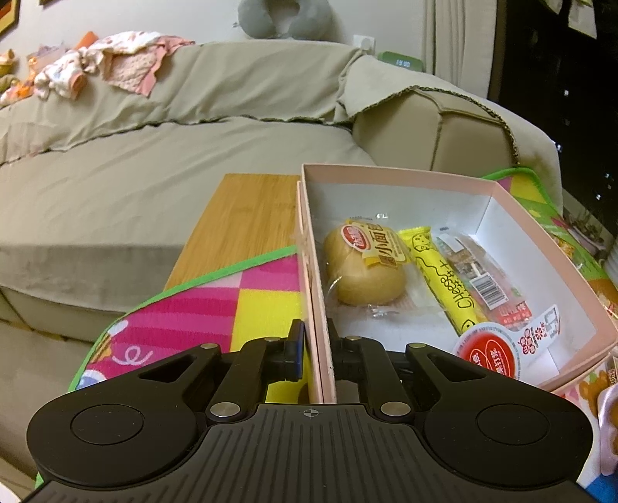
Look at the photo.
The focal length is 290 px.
Q1. Looking at the wrapped bun, how wide is it? [inches] Tell me briefly.
A1. 2.4 inches wide.

Q2. Range to the yellow cheese stick? [inches] Tell me briefly.
A2. Close to 7.9 inches.

Q3. Order the wrapped bun and the pink box by distance to the camera: which is closest? Tell me briefly.
A3. Going with the wrapped bun.

